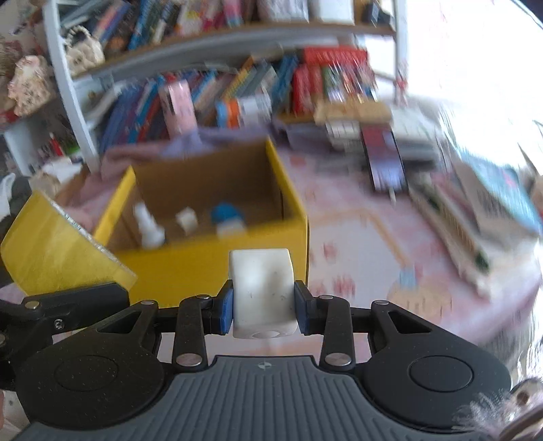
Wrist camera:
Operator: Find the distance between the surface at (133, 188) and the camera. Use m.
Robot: Around 0.372 metres.
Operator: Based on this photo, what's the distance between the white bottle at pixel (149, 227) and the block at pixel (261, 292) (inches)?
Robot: About 8.4 inches, straight-line.
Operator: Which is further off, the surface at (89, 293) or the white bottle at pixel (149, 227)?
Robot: It would be the white bottle at pixel (149, 227).
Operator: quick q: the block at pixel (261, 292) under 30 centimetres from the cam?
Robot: Yep.
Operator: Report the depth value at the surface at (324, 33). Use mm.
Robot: 586 millimetres from the camera.
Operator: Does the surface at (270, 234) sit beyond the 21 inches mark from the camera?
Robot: Nope.
